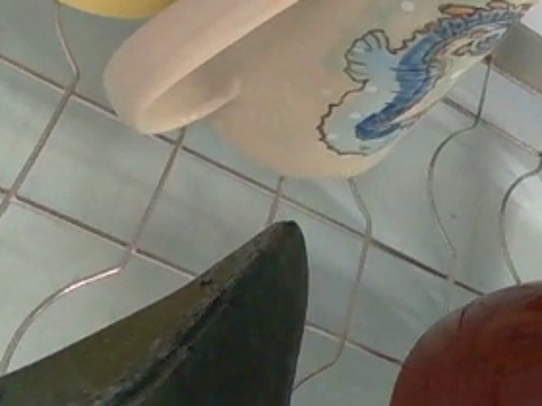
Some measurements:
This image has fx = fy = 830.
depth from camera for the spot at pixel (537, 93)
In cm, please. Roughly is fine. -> It's roughly 46 cm from the lens.
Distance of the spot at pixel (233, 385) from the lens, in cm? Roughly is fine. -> The depth is 11 cm.
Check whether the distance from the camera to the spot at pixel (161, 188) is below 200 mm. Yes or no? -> no
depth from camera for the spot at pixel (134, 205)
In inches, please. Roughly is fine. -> Around 13 in.
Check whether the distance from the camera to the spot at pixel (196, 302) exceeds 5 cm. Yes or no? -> yes
